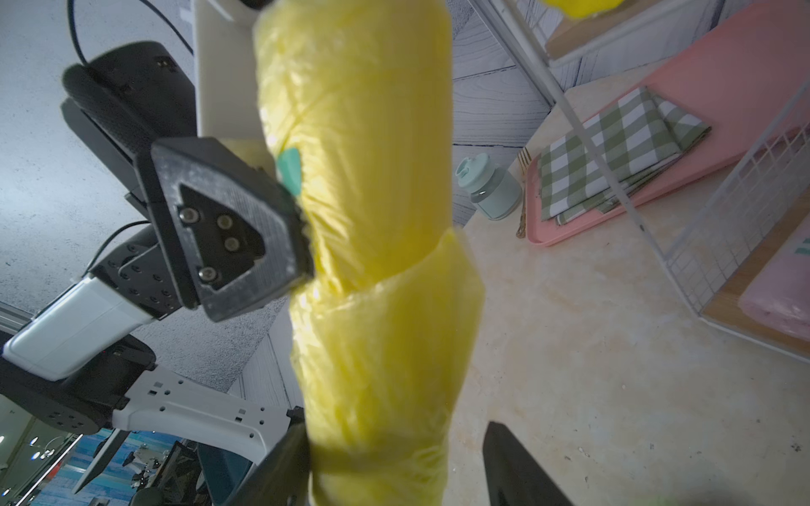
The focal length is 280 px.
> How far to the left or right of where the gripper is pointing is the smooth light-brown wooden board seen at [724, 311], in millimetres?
243 millimetres right
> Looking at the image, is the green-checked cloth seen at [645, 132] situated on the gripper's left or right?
right
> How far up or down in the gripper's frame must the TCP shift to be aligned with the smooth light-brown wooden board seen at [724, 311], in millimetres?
34 millimetres down
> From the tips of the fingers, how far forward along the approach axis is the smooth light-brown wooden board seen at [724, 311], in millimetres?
~117 millimetres
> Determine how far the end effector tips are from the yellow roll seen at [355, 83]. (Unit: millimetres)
~93 millimetres
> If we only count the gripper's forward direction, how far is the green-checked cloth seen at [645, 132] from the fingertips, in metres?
~0.312 metres
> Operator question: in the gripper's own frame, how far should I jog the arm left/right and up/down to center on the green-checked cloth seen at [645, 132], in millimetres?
292 millimetres right; 73 millimetres up
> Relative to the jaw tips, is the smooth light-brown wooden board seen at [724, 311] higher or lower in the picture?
higher
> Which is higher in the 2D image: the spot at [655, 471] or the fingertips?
the fingertips
